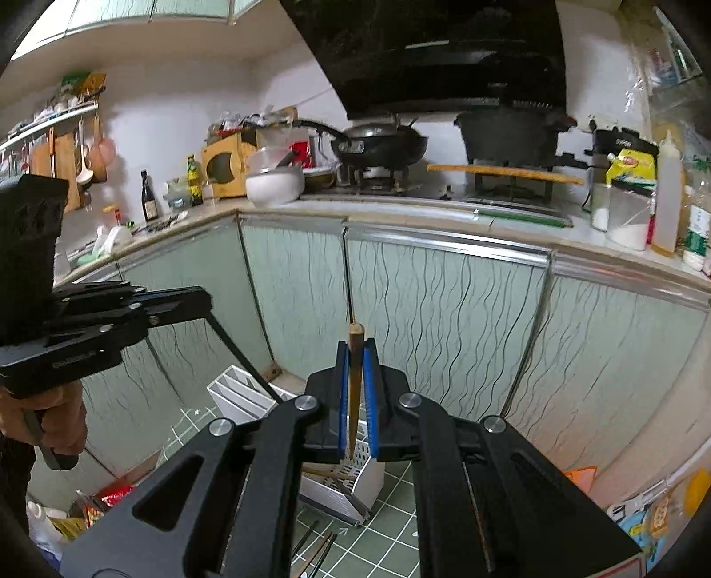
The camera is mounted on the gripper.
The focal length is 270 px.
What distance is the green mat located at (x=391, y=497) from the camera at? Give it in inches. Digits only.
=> 12.7
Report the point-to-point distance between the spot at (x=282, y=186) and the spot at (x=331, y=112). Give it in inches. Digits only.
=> 26.3
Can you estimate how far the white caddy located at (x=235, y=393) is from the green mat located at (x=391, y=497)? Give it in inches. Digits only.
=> 11.2
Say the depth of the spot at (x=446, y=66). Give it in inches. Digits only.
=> 25.6
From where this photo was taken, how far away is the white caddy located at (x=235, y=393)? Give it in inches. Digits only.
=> 12.3
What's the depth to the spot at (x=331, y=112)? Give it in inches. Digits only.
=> 44.0
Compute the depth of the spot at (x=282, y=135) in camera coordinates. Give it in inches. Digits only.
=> 40.9
